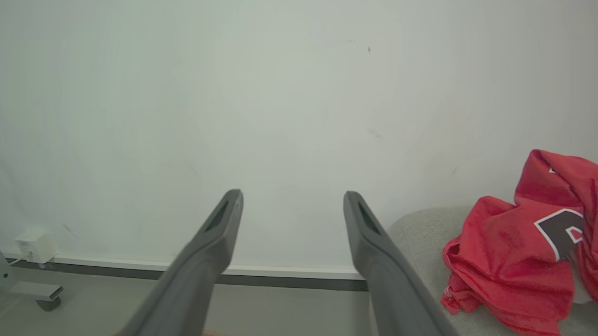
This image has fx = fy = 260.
For this image, is the surface at x=147, y=66 less than 0.3 metres away from the camera?
(A) Yes (B) No
-> B
Does the surface at x=210, y=60 lie farther from the camera than the surface at x=62, y=207?
(A) Yes (B) No
-> B
Tell me which of the surface at x=467, y=85 and the surface at x=215, y=136 sits nearer to the lens.
(A) the surface at x=215, y=136 (B) the surface at x=467, y=85
-> B
What's the z-distance of the surface at x=79, y=139 from the camera?
(A) 0.623 metres (B) 1.258 metres (C) 0.153 metres (D) 0.309 metres
-> A
What distance is the surface at x=102, y=127 from the camera at?
(A) 0.602 metres (B) 0.301 metres (C) 0.151 metres
-> A
